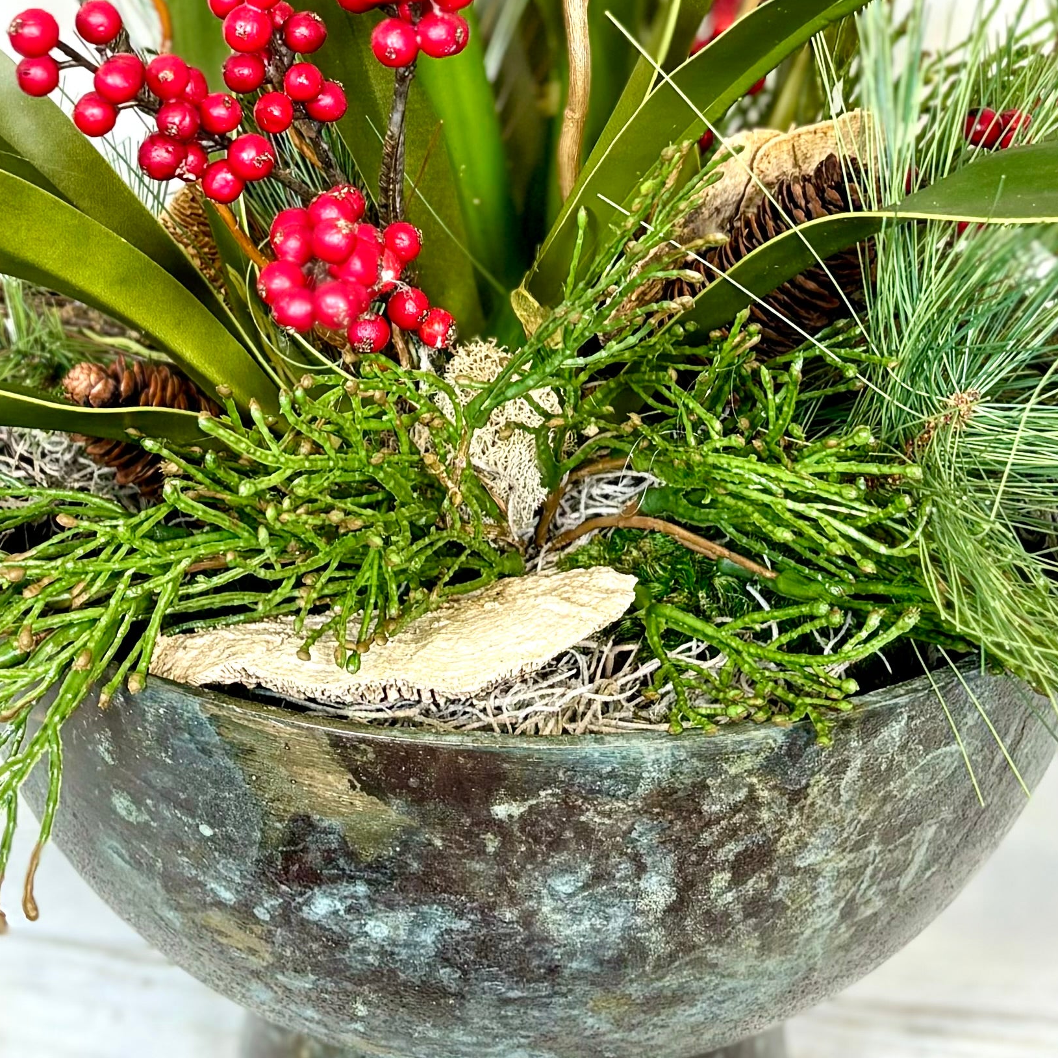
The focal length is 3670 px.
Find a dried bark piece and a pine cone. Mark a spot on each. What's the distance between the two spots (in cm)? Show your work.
Dried bark piece: pixel (413, 647), depth ≈ 90.9 cm
Pine cone: pixel (814, 283), depth ≈ 97.6 cm
Gap in the image plane ≈ 13.5 cm
Depth gap = 97.6 − 90.9 = 6.7 cm
Total distance = √(gap in the image plane² + depth gap²) = √(13.5² + 6.7²) = 15.1 cm
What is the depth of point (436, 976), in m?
0.925
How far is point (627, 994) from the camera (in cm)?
93.1
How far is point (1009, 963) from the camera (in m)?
1.258
